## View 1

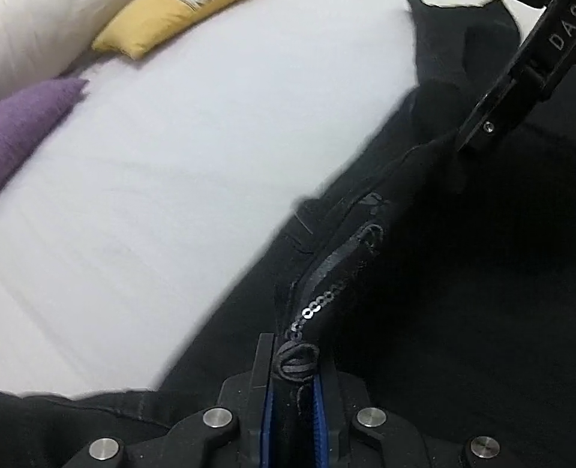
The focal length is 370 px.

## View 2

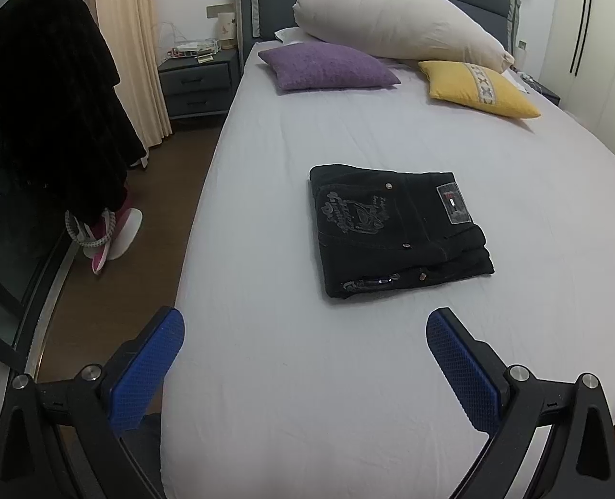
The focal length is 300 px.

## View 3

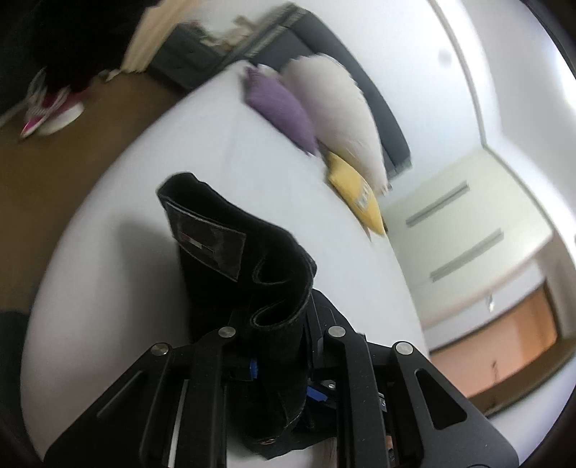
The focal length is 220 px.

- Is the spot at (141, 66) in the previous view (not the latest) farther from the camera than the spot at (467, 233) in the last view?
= No
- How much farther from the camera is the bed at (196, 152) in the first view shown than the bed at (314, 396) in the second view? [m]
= 0.171
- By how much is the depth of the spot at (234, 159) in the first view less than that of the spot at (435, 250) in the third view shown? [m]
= 2.045
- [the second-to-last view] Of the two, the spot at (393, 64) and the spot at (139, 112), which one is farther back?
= spot at (139, 112)
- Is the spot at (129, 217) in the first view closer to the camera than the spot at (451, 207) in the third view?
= Yes
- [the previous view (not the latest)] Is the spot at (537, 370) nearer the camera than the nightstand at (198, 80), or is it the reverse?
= spot at (537, 370)
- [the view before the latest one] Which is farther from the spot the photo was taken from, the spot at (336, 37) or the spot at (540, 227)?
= spot at (336, 37)
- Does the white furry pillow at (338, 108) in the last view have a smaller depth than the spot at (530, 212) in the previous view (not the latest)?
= No
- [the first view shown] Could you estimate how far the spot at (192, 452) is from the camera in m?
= 0.063
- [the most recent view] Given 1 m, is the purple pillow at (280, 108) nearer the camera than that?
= Yes
